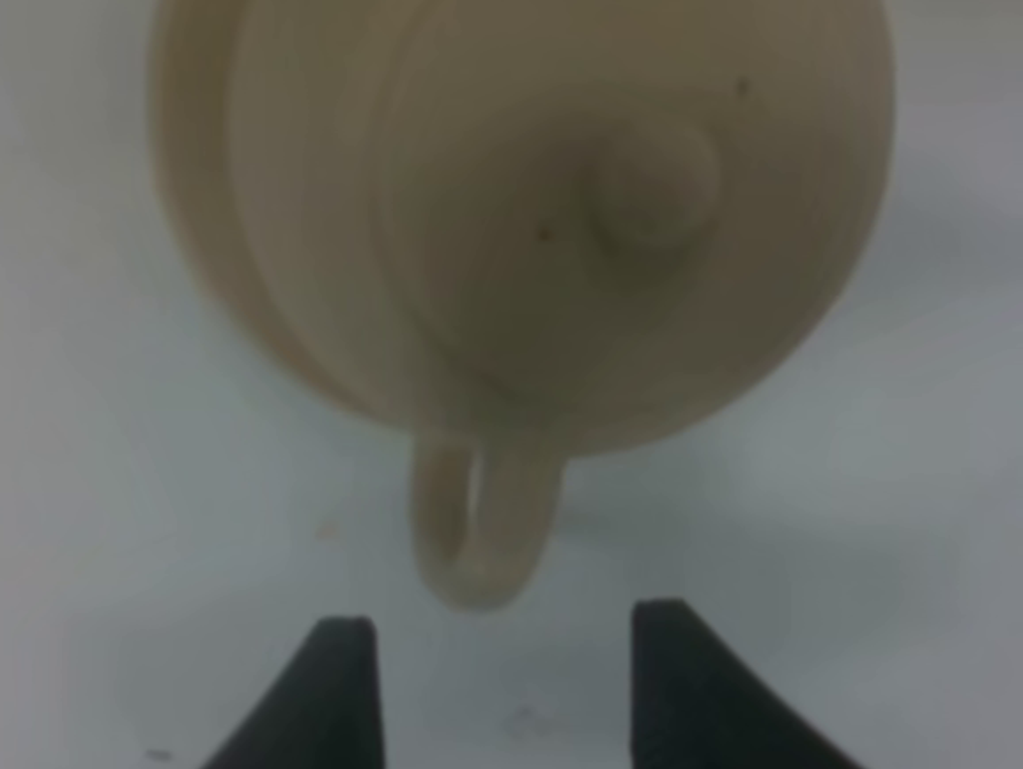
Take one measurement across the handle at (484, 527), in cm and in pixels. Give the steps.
Real size ≈ 2.6 cm
Opposite edges: (412, 524), (548, 531)
Size in pixels = √((548 - 412)² + (531 - 524)²) = 136 px
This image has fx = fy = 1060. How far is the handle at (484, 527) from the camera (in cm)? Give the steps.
Distance from the camera = focal length · real size / size in pixels = 1060 · 2.6 / 136 = 20.3 cm
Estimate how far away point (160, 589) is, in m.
0.187
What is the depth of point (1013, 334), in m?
0.217
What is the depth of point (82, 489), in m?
0.178
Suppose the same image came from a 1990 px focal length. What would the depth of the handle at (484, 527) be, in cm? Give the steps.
Distance from the camera = focal length · real size / size in pixels = 1990 · 2.6 / 136 = 38.0 cm
